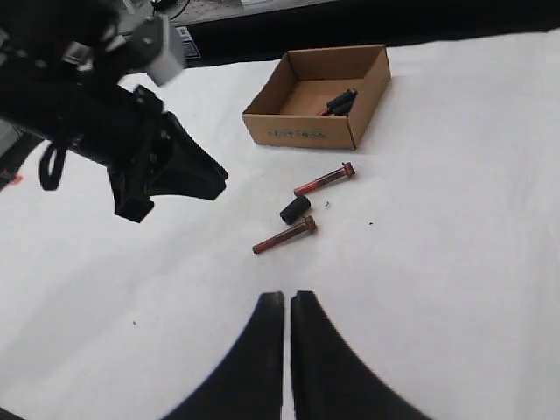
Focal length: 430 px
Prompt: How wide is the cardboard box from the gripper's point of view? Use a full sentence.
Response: The physical width of the cardboard box comes out to 16.8 cm.

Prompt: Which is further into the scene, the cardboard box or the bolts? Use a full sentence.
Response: Between the cardboard box and the bolts, the object deeper in the scene is the cardboard box.

